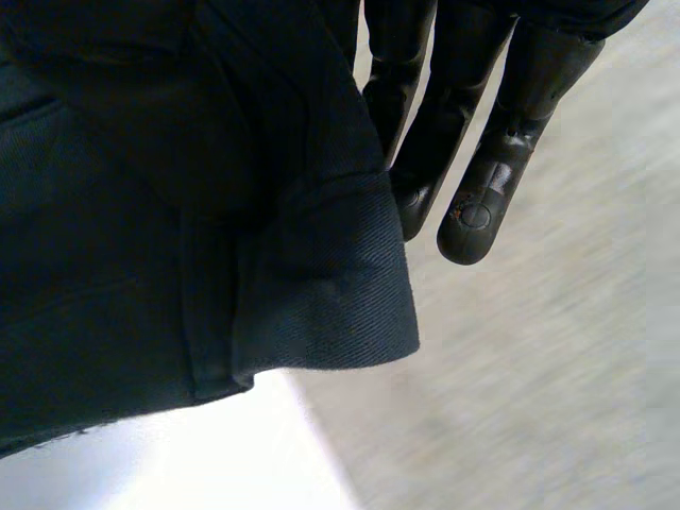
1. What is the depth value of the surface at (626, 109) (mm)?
About 490 mm.
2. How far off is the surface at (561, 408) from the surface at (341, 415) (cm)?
About 28.1 cm.
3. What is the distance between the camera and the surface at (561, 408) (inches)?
About 19.7 in.
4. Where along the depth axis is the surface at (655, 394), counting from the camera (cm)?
About 47.2 cm.
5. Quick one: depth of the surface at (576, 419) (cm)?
About 49.6 cm.
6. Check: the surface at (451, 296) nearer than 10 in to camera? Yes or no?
No.
